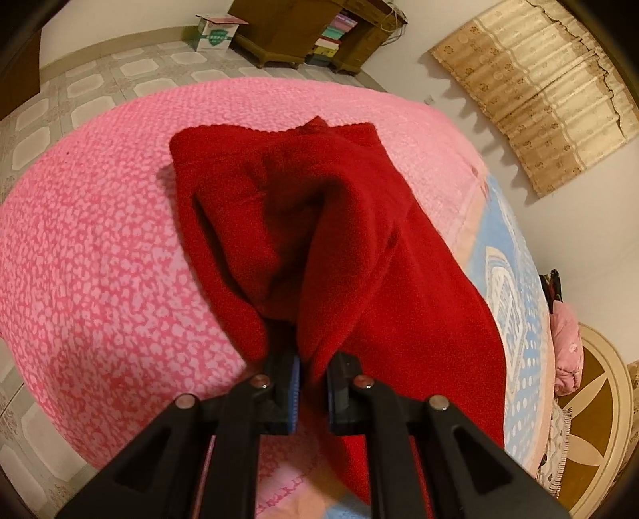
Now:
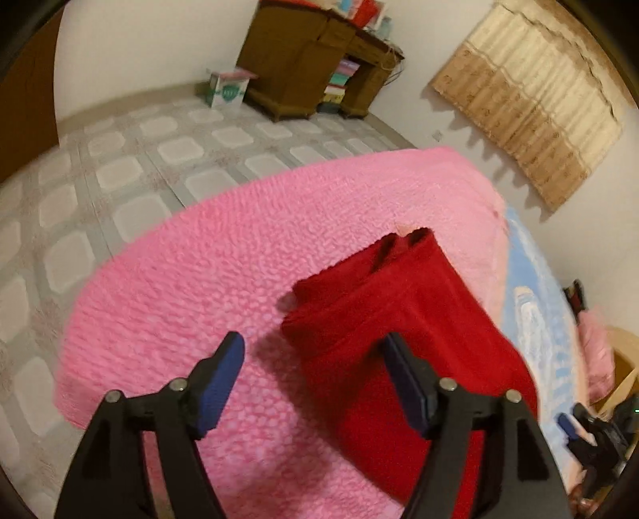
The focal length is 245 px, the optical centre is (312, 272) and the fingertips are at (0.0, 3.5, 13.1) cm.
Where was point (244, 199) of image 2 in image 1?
[170, 95]
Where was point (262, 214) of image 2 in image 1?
[181, 105]
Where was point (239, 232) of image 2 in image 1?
[151, 117]
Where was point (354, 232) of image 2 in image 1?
[278, 123]
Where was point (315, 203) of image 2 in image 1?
[243, 100]
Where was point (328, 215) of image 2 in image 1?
[253, 109]
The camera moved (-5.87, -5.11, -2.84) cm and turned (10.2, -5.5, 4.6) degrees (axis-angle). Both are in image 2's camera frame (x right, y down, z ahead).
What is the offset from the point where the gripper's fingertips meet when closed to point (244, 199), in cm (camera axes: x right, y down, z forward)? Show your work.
In image 1: (170, 95)
Lens distortion: too large to triangulate
Depth ≈ 20.9 cm
Right of the camera ≈ -6.2 cm
Down from the camera ≈ -6.6 cm
From the fingertips = (right, down, depth) − fingertips = (-6.2, -6.6, 20.9) − (0.0, 3.5, 13.1) = (-6.2, -10.1, 7.8) cm
Is that point where the fingertips would close? no
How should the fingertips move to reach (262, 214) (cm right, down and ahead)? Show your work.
In image 1: (181, 105)
Lens distortion: too large to triangulate
Depth ≈ 20.4 cm
Right of the camera ≈ -4.3 cm
Down from the camera ≈ -5.0 cm
From the fingertips = (right, down, depth) − fingertips = (-4.3, -5.0, 20.4) − (0.0, 3.5, 13.1) = (-4.3, -8.5, 7.3) cm
Is that point where the fingertips would close? no
